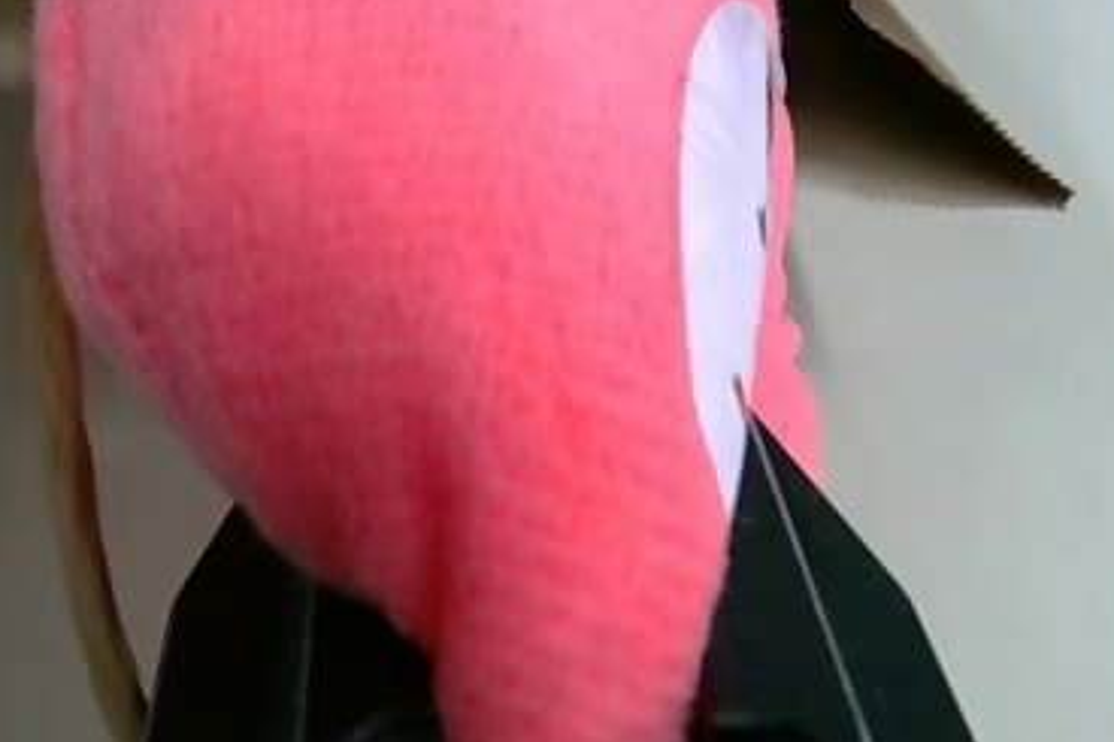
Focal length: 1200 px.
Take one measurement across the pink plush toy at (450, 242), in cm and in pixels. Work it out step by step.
Actual span ≈ 4.0 cm
Endpoints: (174, 410), (772, 48)
Span in the image = √((772 − 174)² + (410 − 48)²) = 699 px
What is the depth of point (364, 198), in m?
0.054
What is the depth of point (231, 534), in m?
0.066
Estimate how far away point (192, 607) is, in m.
0.062
